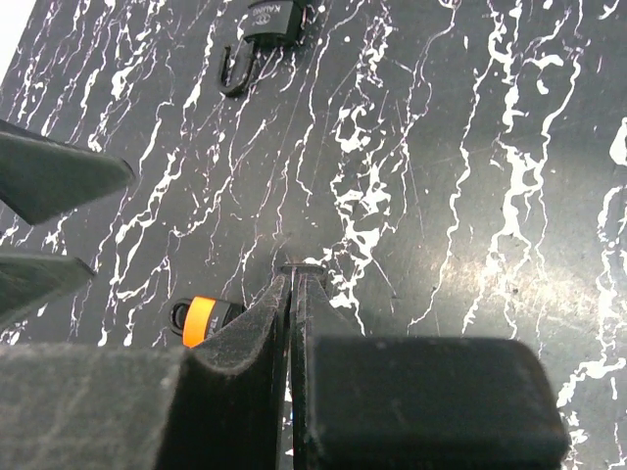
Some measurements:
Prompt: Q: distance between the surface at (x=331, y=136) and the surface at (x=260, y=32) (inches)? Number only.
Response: 4.9

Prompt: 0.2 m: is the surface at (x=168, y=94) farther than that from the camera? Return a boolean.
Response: true

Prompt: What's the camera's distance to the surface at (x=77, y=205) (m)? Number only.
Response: 0.224

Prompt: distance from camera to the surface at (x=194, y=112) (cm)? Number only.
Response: 39.5

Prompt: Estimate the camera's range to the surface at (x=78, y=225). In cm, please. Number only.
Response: 42.7

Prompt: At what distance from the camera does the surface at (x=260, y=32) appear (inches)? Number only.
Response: 13.8

